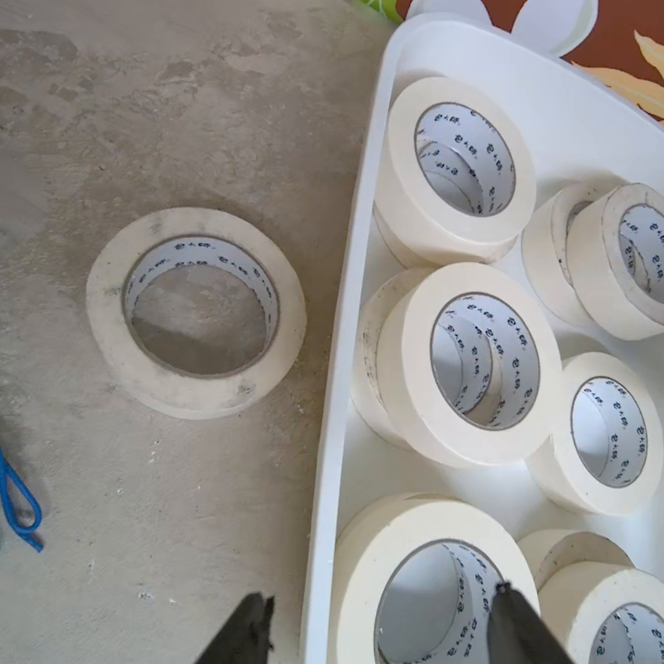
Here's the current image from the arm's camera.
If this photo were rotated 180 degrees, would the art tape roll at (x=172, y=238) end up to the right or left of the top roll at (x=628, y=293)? Right.
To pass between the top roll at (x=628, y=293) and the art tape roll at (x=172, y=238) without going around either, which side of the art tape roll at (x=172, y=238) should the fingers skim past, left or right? Right.
